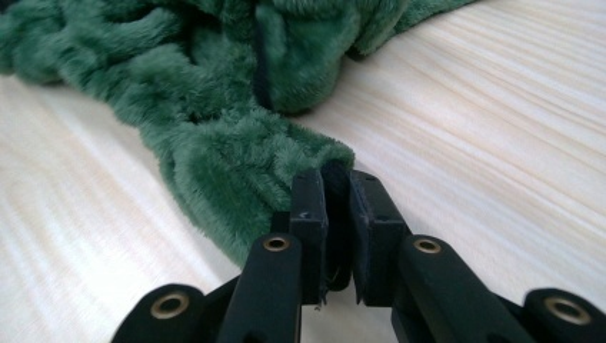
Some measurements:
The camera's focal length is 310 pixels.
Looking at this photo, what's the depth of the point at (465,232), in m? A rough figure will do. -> Maybe 0.12 metres.
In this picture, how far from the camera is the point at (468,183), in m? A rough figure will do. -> 0.13 metres from the camera.
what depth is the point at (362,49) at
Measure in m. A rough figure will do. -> About 0.16 metres.
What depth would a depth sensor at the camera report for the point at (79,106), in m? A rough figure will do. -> Roughly 0.17 metres.
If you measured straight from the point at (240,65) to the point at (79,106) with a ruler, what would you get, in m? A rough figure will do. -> Roughly 0.11 metres.
